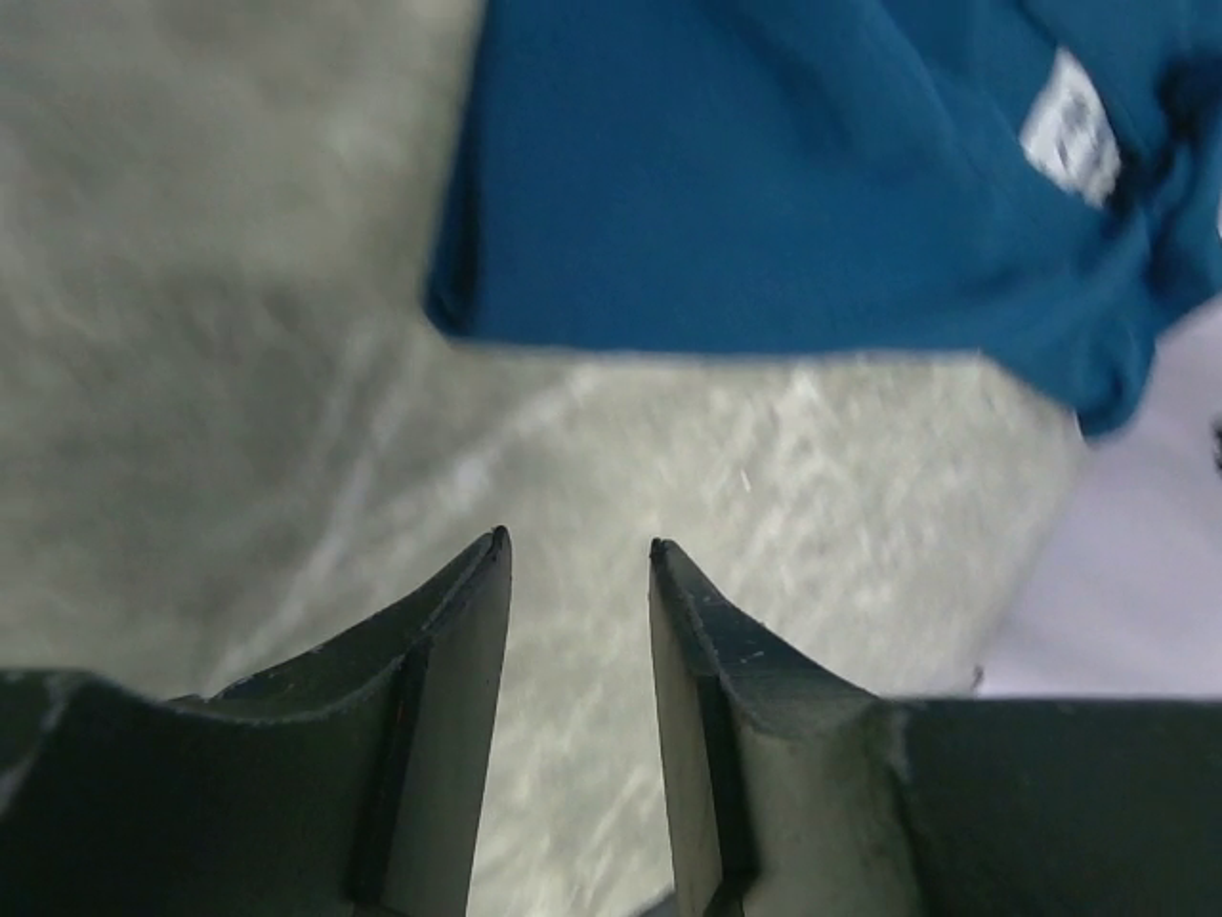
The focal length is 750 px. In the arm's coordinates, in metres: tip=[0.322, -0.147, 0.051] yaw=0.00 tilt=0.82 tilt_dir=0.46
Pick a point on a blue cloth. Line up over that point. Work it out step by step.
Blue cloth: at (694, 176)
Where the gripper would land: (463, 471)
Gap right in the image ≈ 0.062 m
Gap up in the image ≈ 0.060 m
Image right, in the arm's axes = (cos(yaw), sin(yaw)) = (cos(0.00), sin(0.00)) = (1.000, 0.000)
Image up, in the arm's axes = (-sin(yaw), cos(yaw)) = (0.000, 1.000)
Move = gap right * image right + gap up * image up = 0.062 * (1.000, 0.000) + 0.060 * (0.000, 1.000) = (0.062, 0.060) m
Target = tip + move = (0.322, -0.147) + (0.062, 0.060) = (0.384, -0.087) m
Distance to move = sqrt(0.062^2 + 0.060^2) = 0.086 m
Already lined up (within 0.02 m)? 0.086 >= 0.02, so no
